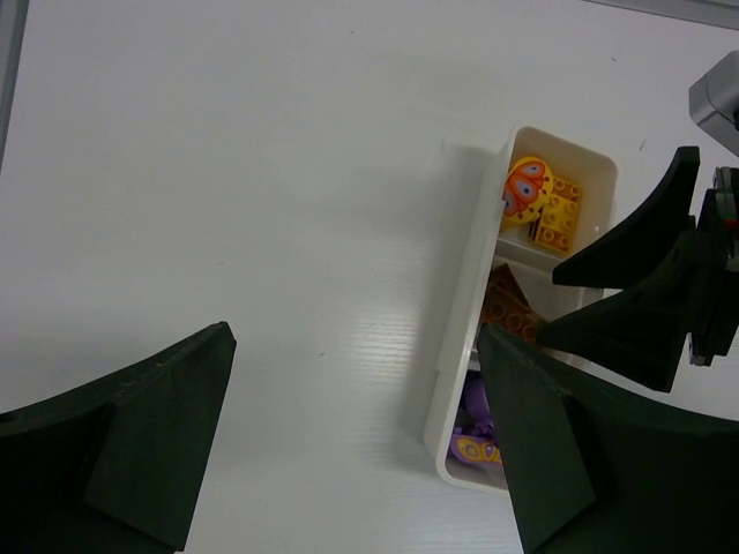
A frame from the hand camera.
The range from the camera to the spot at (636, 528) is 6 cm.
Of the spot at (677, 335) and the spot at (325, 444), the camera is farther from the spot at (325, 444).
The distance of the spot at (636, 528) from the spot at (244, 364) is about 30 cm.
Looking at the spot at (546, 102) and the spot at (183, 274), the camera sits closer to the spot at (183, 274).
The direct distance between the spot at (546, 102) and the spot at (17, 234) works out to 45 cm.
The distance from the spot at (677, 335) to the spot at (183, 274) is 32 cm.
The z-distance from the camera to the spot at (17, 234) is 32 cm.
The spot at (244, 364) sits 34 cm from the camera.
